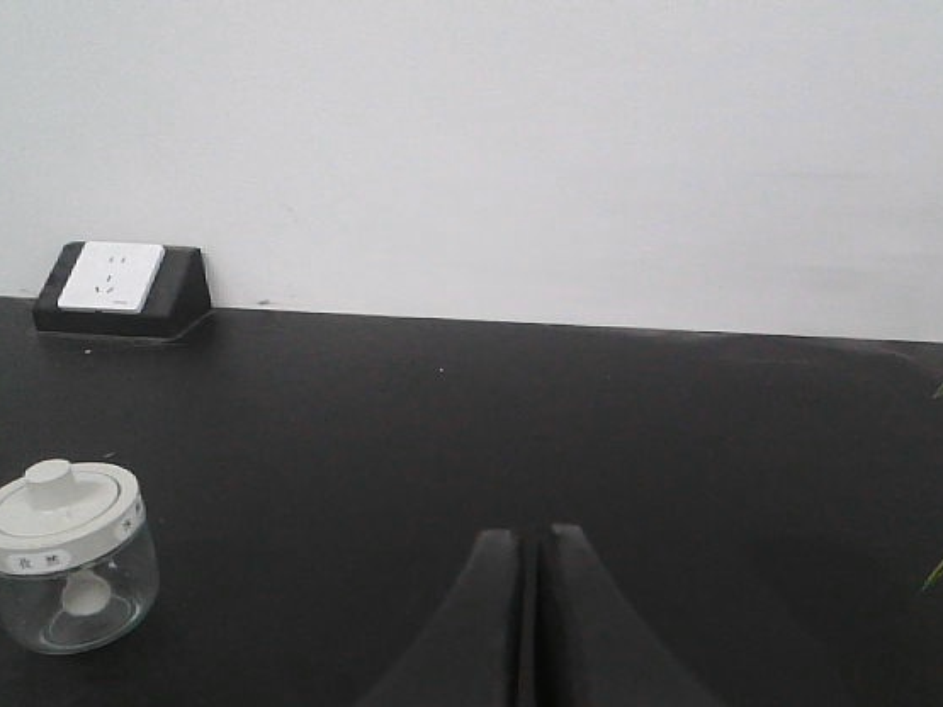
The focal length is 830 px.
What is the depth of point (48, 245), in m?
0.91
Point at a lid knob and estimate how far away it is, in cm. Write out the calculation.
Pixel: (50, 480)
Opposite edges: (42, 461), (57, 506)
Size in pixels = √((57 − 42)² + (506 − 461)²) = 47 px
True size ≈ 2.6 cm
Distance from the camera = focal length × true size / size in pixels = 830 × 2.6 / 47 = 45.9 cm
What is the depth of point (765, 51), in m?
0.75
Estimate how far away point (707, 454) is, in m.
0.66
